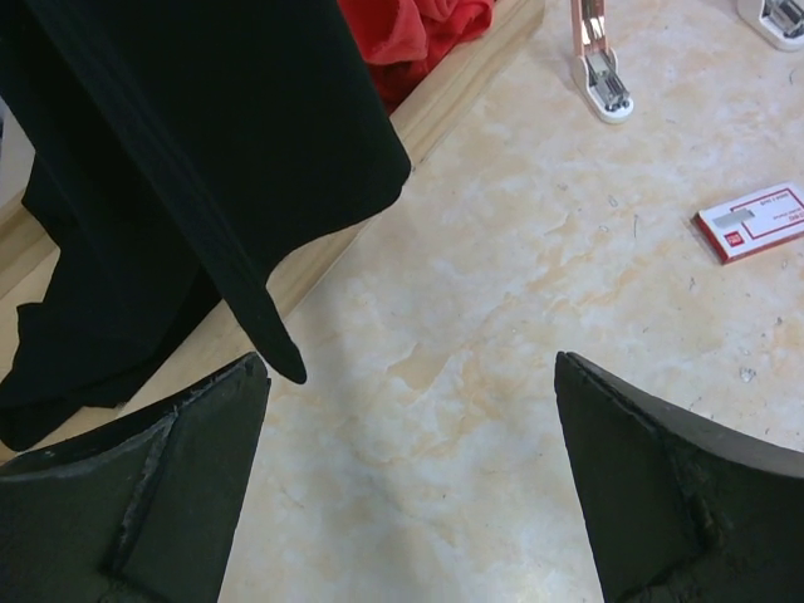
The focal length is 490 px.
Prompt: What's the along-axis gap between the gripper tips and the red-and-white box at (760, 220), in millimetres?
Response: 170 mm

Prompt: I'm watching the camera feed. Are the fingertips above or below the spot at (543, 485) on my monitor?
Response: Above

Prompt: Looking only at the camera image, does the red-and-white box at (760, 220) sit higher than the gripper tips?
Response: Yes

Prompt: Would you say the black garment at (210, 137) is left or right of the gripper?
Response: Left

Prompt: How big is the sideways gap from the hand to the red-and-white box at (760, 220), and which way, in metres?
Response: 0.231 m to the right

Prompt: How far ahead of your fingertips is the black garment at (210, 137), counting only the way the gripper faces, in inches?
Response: 3.4 in

